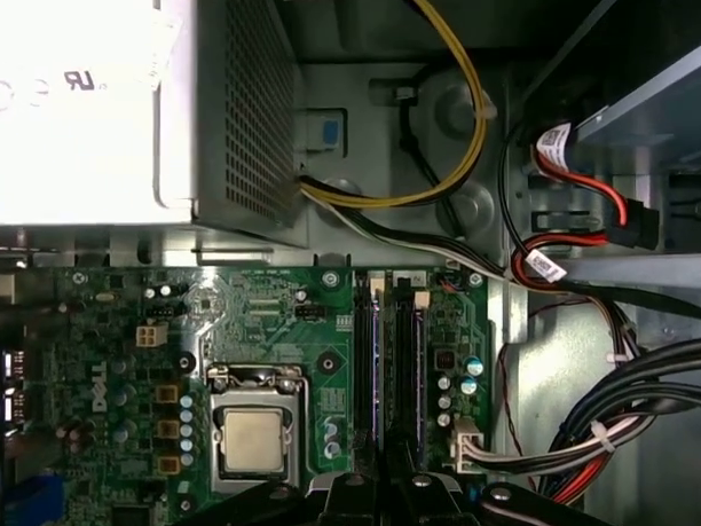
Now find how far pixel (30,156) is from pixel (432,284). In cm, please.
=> 17.5 centimeters or so.
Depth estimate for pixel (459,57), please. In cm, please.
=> Roughly 16.9 centimeters.
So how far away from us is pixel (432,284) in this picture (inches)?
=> It's roughly 9.0 inches from the lens.
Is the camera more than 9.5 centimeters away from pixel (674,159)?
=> yes
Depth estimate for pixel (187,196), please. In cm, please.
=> That's 9.0 centimeters.
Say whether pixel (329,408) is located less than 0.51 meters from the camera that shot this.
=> yes
